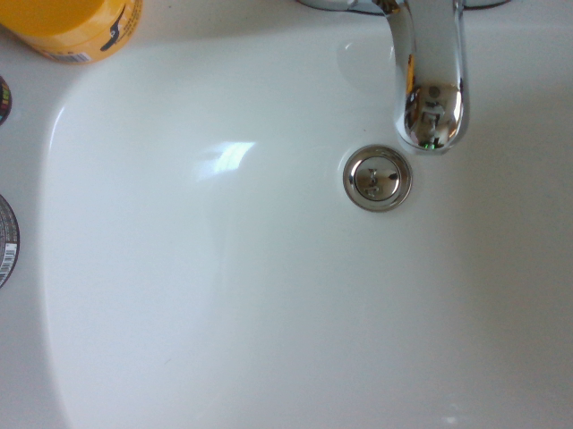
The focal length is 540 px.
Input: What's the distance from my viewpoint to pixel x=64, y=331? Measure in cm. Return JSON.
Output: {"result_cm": 29.3}
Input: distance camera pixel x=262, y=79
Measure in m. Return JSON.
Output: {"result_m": 0.295}
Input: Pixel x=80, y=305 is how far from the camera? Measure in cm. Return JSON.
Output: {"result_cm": 29.4}
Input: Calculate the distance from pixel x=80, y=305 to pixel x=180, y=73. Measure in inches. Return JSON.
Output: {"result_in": 5.4}
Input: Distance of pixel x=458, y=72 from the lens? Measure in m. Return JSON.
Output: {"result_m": 0.228}
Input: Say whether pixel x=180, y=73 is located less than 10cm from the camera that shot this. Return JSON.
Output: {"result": false}
